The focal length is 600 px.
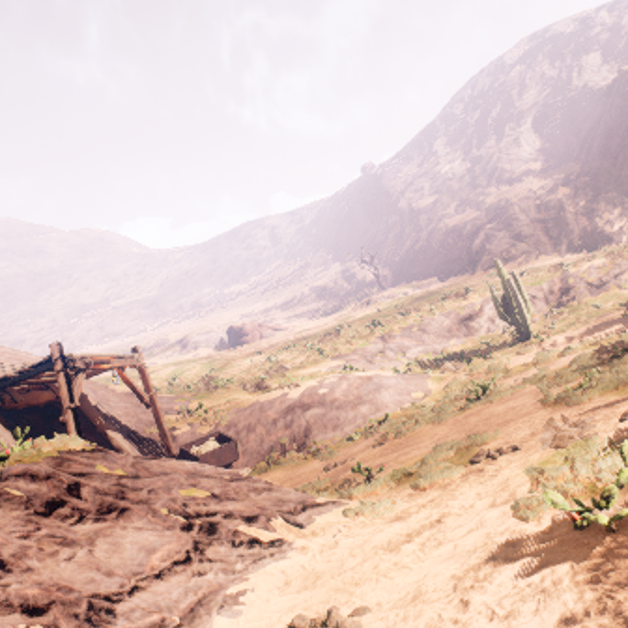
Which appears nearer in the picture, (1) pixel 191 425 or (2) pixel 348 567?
(2) pixel 348 567

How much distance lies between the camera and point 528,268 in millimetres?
50368

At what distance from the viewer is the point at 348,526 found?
8543 mm

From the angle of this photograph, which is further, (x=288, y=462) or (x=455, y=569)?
(x=288, y=462)

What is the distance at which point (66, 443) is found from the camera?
923cm

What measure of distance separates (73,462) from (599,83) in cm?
8497

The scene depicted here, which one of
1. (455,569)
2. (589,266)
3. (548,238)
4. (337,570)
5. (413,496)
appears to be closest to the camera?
(455,569)

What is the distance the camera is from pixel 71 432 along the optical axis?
14.2m

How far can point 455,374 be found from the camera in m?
24.2

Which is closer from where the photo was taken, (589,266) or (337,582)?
(337,582)

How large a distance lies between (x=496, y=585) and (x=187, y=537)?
13.1 feet

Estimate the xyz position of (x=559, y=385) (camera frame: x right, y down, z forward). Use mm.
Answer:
(5780, 1622, 14347)

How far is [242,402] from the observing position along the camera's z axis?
22597mm

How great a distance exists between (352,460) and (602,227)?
45.2 meters

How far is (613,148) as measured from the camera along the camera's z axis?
59.8m

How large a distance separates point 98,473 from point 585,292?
3204 cm

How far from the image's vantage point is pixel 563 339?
2370cm

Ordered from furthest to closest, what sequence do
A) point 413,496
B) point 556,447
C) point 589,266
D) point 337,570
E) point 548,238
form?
point 548,238
point 589,266
point 413,496
point 556,447
point 337,570

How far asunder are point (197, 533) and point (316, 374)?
20.4 m

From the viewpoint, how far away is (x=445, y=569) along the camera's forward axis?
620 centimetres

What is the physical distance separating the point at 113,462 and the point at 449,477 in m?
5.14

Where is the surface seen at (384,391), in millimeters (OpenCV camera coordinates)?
(2577, 2739, 22437)

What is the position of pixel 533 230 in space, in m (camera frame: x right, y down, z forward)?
(21.99, -8.52, 59.29)
